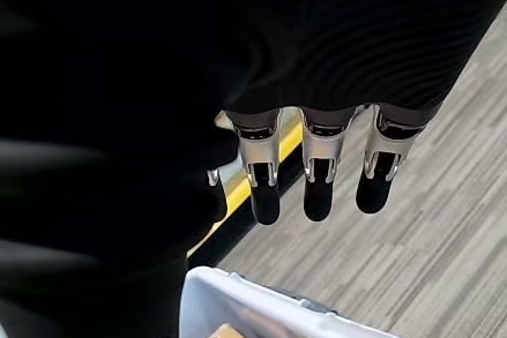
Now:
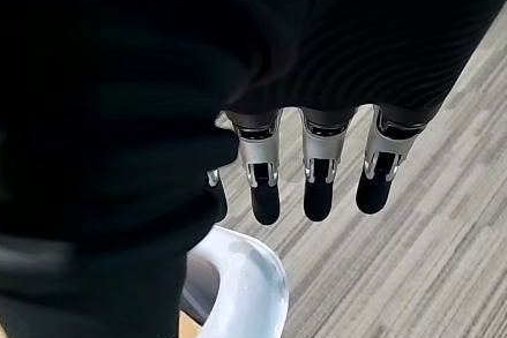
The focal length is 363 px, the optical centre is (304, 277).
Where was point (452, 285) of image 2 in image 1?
out of view
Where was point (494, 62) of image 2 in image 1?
out of view
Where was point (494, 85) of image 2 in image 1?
out of view
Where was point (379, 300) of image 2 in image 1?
out of view
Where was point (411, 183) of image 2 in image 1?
out of view
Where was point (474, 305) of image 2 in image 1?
out of view
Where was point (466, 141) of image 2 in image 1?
out of view
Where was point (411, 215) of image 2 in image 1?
out of view
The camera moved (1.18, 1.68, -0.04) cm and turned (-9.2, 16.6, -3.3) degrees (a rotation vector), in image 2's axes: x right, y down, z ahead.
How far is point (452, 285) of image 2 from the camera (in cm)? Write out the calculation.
In image 1: out of view, so can't triangulate
Estimated depth ≈ 64.3 cm
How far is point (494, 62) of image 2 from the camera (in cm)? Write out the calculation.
In image 1: out of view, so can't triangulate
Estimated depth ≈ 92.6 cm
